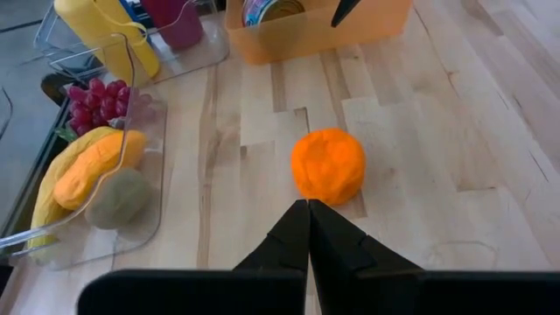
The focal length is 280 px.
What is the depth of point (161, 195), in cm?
33.7
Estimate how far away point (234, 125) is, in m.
0.37
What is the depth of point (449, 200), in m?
0.27
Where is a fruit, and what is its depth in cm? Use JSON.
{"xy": [326, 164], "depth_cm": 25.2}
